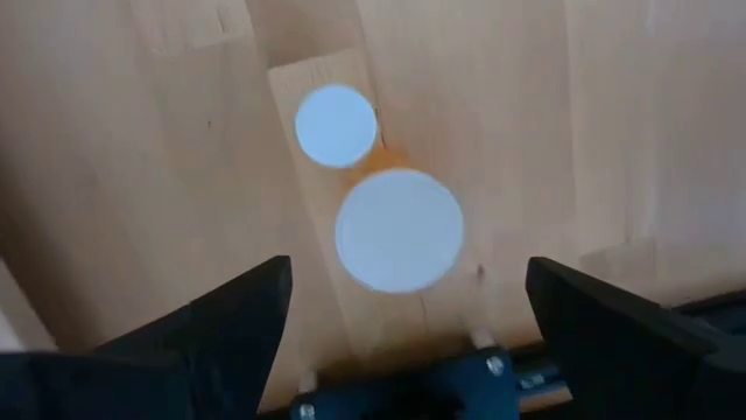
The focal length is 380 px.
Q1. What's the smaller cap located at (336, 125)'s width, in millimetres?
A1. 26 millimetres

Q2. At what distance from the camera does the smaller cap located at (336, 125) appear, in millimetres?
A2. 121 millimetres

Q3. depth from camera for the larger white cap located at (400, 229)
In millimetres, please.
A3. 130 millimetres

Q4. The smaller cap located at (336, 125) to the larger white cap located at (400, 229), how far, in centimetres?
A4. 4.1 centimetres

